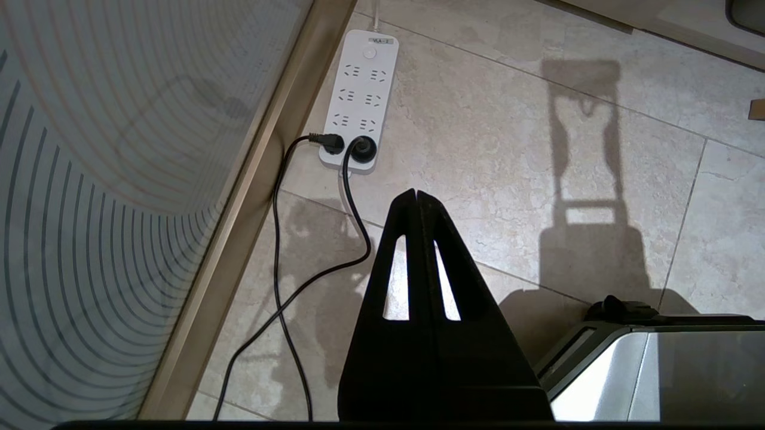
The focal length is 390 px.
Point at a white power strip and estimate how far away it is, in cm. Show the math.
Location: (370, 48)
Endpoints: (332, 95), (386, 107)
Size in pixels = sqrt((386 - 332)**2 + (107 - 95)**2) = 55 px
Real size ~ 8.7 cm
Distance = focal length * real size / size in pixels = 390 * 8.7 / 55 = 61.7 cm
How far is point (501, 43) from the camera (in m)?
0.649
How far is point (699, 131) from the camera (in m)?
0.637
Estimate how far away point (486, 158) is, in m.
0.628
